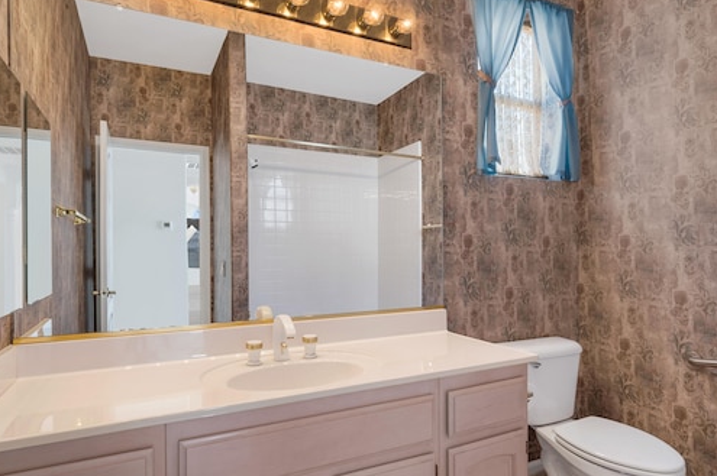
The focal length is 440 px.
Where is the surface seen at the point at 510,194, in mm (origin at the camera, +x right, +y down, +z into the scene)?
(798, -224, 2258)

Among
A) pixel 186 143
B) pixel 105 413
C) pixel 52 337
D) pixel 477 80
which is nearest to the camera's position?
pixel 105 413

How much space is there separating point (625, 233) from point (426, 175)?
3.62 ft

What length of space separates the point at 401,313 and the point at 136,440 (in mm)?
1179

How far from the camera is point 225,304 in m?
1.62

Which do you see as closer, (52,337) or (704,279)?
(52,337)

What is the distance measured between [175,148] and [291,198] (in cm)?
45

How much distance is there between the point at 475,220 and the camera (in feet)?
7.12

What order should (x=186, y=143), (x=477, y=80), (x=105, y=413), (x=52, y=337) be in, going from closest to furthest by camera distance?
(x=105, y=413)
(x=52, y=337)
(x=186, y=143)
(x=477, y=80)

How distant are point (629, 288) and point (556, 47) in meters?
1.35

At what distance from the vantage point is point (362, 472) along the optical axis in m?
1.24

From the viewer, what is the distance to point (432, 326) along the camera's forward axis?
1999 mm

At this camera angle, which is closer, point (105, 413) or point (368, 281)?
point (105, 413)

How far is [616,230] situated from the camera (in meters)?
2.25

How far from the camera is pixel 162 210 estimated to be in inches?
61.3

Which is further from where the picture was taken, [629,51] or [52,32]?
[629,51]

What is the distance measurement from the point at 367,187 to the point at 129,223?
92 centimetres

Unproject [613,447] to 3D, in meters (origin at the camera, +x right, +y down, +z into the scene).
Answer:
(1.02, 0.84, 1.68)

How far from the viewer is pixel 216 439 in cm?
107

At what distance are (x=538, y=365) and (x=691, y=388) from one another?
0.68 metres

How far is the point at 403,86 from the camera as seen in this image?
2009 millimetres

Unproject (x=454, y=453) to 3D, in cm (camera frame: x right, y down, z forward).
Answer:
(31, 70, 139)

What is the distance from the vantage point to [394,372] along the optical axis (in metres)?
1.34
